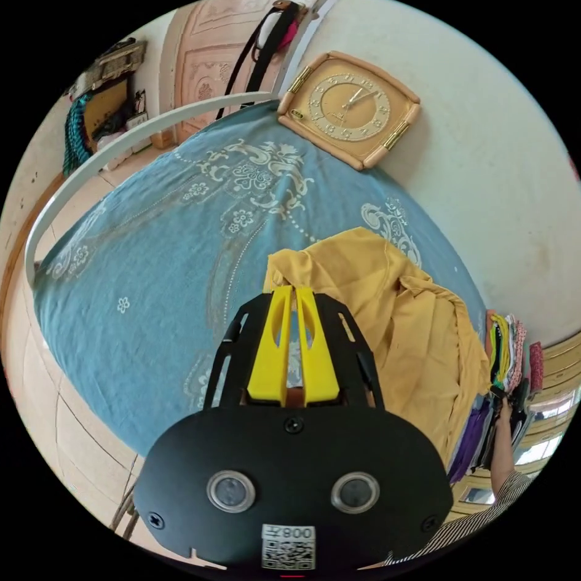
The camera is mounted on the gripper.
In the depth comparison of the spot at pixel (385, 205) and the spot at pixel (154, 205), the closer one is the spot at pixel (154, 205).
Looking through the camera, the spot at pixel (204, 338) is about 26.6 centimetres away.
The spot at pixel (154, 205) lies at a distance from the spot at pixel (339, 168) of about 60.4 centimetres.
